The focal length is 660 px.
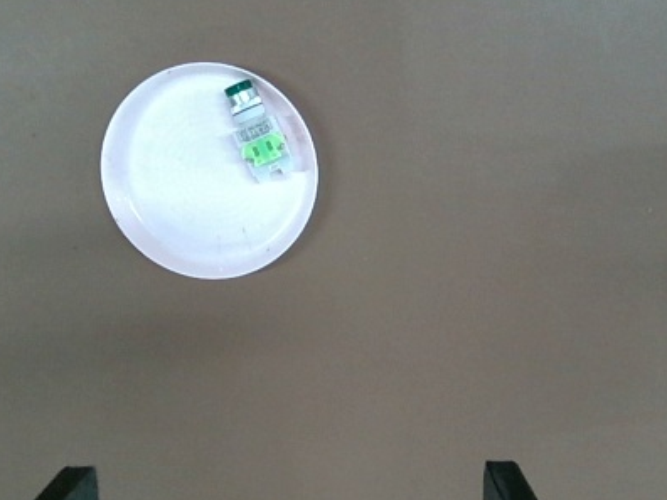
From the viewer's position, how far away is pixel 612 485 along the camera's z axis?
2.078 ft

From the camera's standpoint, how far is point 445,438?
0.626 metres

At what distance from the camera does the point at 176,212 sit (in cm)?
57.5

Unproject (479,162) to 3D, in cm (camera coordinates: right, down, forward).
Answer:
(12.6, -7.6, 56.3)

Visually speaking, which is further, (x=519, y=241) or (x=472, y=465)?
(x=472, y=465)

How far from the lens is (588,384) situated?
0.609 metres

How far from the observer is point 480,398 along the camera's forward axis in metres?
0.615

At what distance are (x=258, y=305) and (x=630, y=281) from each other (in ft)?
1.106

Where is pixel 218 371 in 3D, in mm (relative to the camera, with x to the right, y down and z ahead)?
(-108, 113, 616)

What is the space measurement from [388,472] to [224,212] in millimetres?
295

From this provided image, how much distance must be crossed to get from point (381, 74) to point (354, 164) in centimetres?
7.9

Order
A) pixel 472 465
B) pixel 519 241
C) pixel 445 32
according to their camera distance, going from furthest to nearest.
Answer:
1. pixel 472 465
2. pixel 519 241
3. pixel 445 32

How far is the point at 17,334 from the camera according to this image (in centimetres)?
61.2

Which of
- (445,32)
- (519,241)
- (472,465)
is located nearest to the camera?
(445,32)

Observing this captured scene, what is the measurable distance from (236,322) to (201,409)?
9.6 centimetres

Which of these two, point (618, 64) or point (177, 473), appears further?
point (177, 473)

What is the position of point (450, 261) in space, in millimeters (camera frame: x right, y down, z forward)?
(105, 10, 585)

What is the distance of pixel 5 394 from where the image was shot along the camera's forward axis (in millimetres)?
628

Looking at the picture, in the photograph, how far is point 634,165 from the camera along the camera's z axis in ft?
1.837

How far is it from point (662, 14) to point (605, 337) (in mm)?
285

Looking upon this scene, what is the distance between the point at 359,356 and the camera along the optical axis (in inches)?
23.95

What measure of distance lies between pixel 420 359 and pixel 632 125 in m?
0.278

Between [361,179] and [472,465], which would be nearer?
[361,179]
